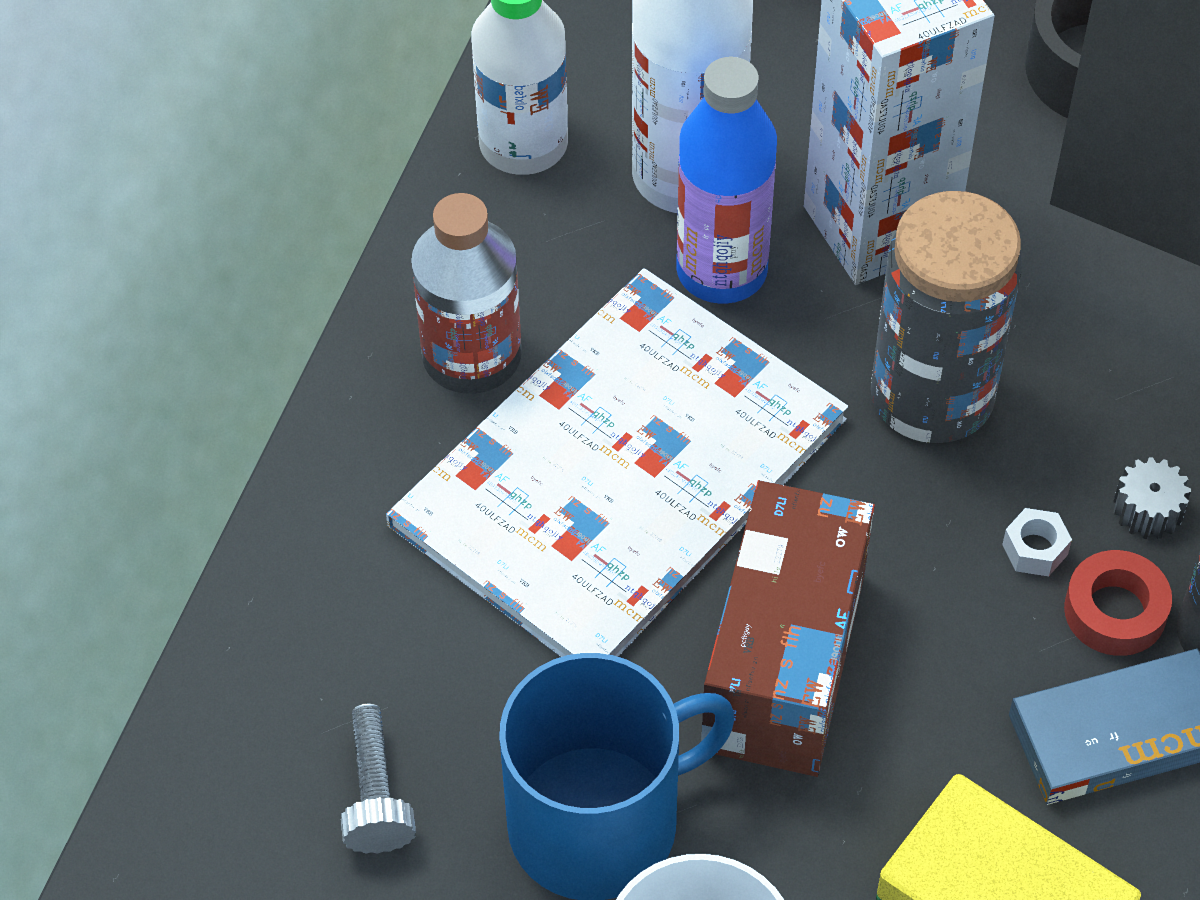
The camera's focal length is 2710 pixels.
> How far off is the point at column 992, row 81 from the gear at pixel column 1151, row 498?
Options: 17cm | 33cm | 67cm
33cm
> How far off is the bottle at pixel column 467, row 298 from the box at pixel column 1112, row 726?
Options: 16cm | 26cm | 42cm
42cm
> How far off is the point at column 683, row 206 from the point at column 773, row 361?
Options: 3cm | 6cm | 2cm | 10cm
10cm
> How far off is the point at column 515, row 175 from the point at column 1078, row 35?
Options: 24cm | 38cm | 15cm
38cm
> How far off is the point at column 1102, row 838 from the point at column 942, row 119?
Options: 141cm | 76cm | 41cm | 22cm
41cm
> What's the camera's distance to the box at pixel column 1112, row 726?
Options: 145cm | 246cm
145cm
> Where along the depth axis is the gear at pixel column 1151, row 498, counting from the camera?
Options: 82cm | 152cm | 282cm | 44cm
152cm
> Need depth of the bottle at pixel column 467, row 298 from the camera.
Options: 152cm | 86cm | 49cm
152cm
